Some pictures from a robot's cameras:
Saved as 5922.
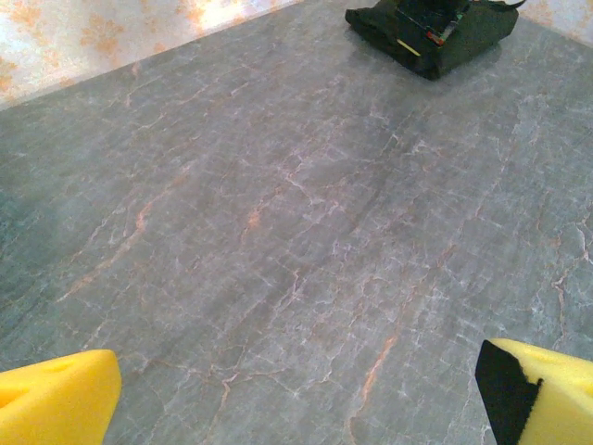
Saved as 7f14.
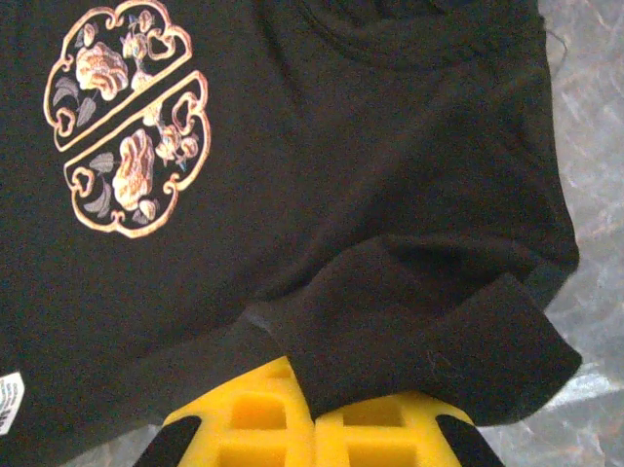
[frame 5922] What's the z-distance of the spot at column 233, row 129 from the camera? Its depth is about 0.437 m.
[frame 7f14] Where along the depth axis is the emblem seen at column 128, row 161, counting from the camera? Its depth is about 0.245 m.
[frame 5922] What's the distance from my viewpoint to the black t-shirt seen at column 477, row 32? About 0.476 m.
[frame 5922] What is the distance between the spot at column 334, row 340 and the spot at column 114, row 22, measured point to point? Roughly 0.510 m in a straight line.
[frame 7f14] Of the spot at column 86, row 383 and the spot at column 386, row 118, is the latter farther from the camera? No
